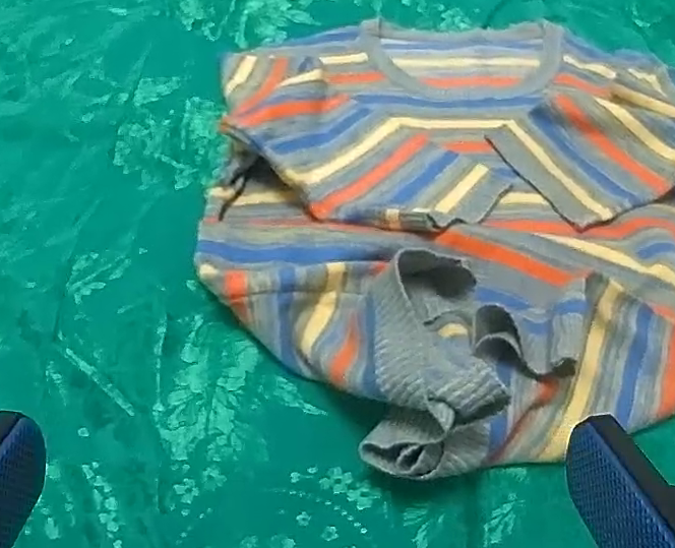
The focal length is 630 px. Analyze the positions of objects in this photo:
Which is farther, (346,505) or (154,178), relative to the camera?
(154,178)

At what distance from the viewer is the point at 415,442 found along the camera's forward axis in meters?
0.25

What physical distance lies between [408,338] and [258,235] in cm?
12.9

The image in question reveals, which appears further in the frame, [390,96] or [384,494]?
[390,96]

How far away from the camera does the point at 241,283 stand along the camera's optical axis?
12.70 inches

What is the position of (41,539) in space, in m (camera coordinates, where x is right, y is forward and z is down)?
(-0.149, 0.274, 0.138)

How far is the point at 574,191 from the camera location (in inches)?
15.65

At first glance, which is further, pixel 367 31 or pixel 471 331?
pixel 367 31

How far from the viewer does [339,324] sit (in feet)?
1.04

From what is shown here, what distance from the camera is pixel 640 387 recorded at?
0.30 meters

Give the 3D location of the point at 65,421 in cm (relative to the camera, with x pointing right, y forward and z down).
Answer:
(-14.6, 31.0, 8.2)

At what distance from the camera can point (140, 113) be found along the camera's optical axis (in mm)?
453

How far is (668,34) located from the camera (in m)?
0.53

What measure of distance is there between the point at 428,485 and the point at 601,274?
5.75 inches

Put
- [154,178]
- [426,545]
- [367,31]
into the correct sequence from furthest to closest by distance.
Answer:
[367,31] > [154,178] > [426,545]

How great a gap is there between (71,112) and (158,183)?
0.12m

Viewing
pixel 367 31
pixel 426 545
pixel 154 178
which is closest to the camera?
pixel 426 545

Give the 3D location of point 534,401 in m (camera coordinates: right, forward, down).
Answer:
(0.097, 0.294, 0.063)

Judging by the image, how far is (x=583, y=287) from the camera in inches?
12.04

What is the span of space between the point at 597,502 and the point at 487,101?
395 mm

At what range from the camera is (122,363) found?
0.33 meters

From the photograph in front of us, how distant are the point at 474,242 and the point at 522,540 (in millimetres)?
167

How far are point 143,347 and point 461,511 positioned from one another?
0.626 feet
